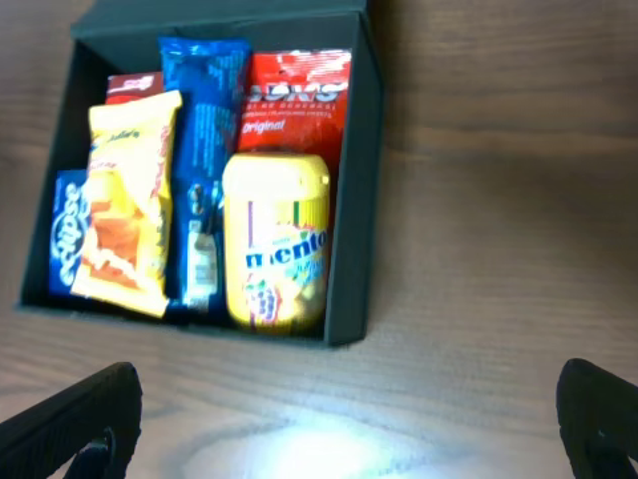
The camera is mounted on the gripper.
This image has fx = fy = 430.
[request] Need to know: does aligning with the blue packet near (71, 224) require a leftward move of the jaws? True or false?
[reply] true
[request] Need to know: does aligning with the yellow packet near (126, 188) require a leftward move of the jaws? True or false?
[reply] true
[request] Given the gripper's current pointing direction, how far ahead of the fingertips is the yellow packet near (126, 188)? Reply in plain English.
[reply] Along the tool axis, the yellow packet near (126, 188) sits beyond the tool tip by 0.151 meters.
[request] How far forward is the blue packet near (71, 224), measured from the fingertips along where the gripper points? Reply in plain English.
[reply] Counting only the direction the gripper points, the blue packet near (71, 224) is ahead of the jaw tips by 0.164 meters.
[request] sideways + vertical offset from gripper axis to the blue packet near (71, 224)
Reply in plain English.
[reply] To center the blue packet near (71, 224) on the tool axis, the gripper moves 0.164 meters to the left and 0.028 meters down.
